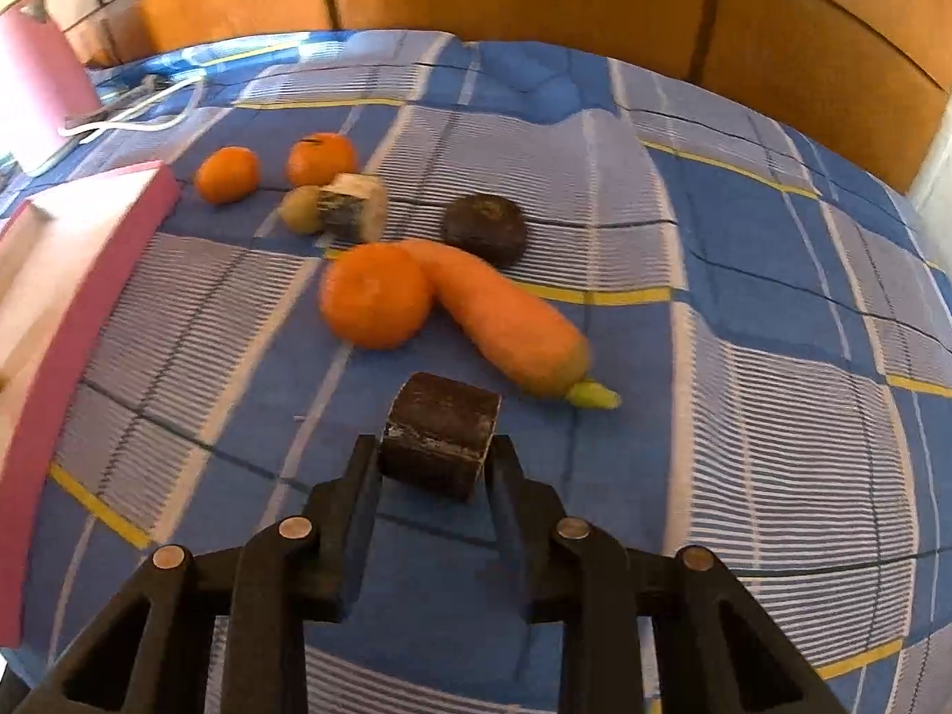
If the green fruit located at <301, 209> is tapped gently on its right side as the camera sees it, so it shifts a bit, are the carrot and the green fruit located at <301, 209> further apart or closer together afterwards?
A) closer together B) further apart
B
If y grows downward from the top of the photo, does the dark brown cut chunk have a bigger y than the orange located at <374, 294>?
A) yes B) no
A
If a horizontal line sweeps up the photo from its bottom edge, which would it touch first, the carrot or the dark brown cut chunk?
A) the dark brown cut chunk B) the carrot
A
